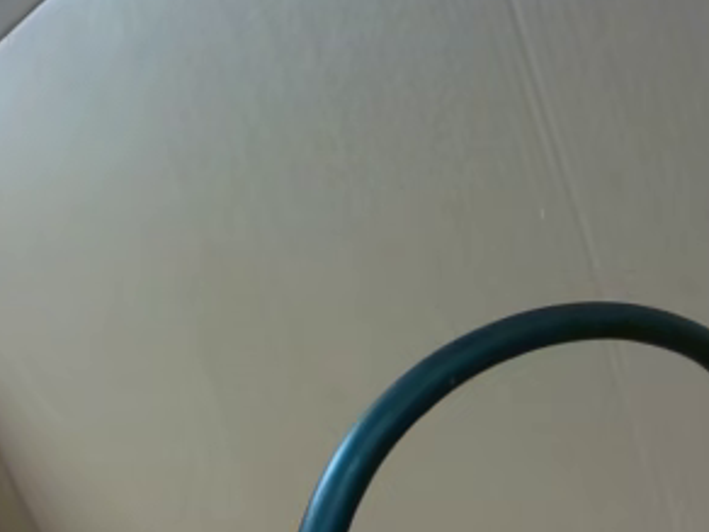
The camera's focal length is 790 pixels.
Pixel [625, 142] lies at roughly 0.36 m from the camera.
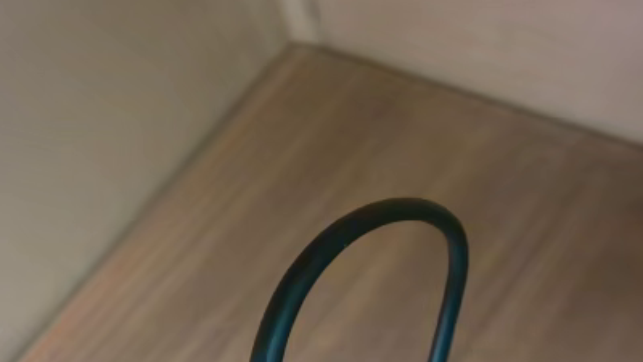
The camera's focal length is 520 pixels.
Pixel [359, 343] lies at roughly 0.31 m from the camera.
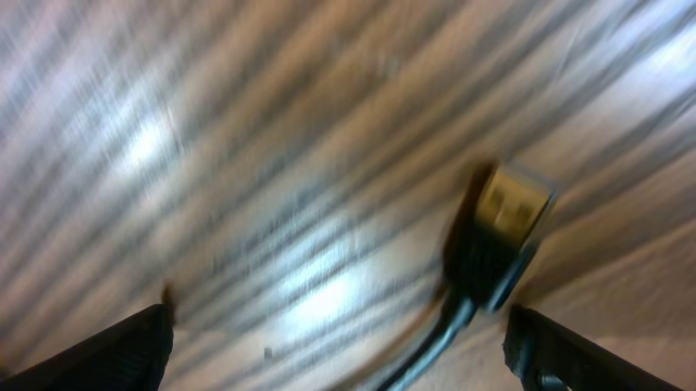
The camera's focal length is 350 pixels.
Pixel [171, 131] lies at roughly 0.07 m from the camera.
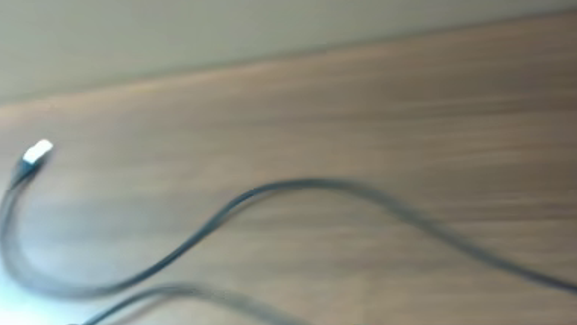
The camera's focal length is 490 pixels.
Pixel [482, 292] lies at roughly 0.41 m from the camera.
